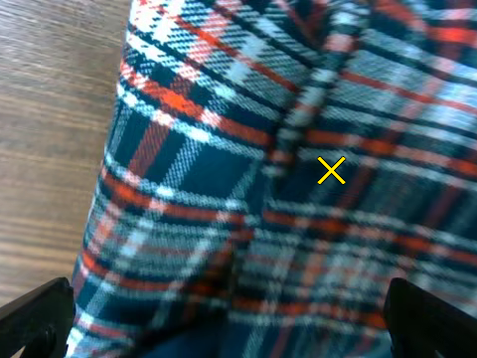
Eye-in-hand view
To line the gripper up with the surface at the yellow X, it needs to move 3.5 centimetres to the right.
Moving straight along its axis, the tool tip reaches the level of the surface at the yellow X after 3.1 centimetres.
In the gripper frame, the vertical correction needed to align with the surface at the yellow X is 2.6 centimetres up.
